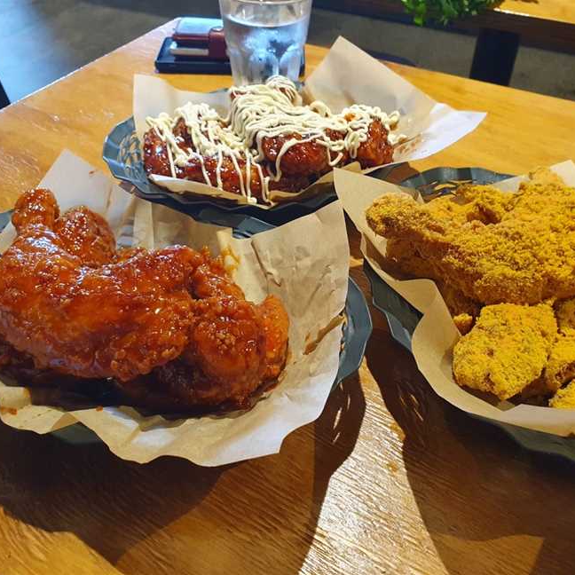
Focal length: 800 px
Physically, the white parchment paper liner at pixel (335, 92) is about 0.284 m in length.
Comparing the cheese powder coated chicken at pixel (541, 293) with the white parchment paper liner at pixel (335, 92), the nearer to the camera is the cheese powder coated chicken.
